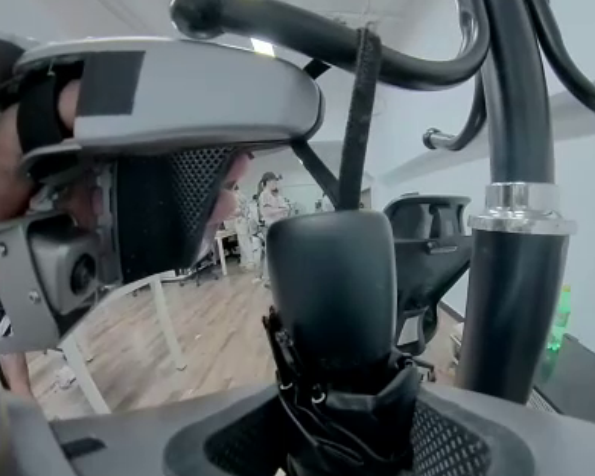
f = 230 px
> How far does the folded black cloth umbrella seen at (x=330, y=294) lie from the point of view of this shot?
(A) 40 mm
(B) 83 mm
(B)
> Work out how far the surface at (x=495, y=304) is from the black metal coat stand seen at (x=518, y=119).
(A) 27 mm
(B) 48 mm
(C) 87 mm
(C)
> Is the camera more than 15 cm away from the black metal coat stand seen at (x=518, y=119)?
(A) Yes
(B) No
(B)
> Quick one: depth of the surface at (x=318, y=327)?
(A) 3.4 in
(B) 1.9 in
(A)
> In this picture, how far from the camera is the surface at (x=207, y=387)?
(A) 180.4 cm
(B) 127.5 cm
(B)
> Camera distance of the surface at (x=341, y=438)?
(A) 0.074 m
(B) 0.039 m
(A)
